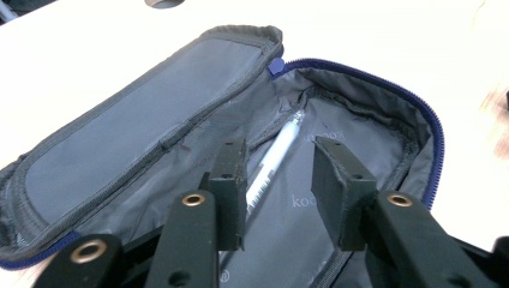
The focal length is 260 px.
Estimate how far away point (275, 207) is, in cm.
16.8
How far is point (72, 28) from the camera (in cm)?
27.3
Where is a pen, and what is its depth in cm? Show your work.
Location: (276, 159)
Endpoints: (262, 157), (279, 166)
Span in the image = sqrt((279 - 262)^2 + (166 - 157)^2) = 19 px
Physical span: about 1.3 cm
Distance from the camera = focal length * physical span / span in the image = 260 * 1.3 / 19 = 17.8 cm
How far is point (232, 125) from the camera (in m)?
0.18
